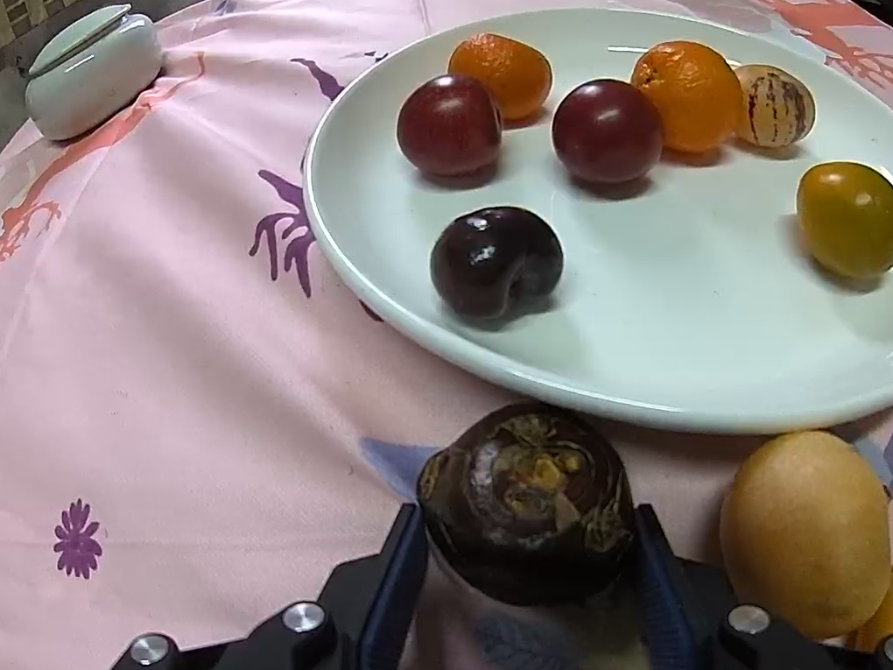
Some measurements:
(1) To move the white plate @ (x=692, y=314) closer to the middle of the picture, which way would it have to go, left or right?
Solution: left
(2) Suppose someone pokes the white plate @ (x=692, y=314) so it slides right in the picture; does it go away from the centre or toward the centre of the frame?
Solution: away from the centre
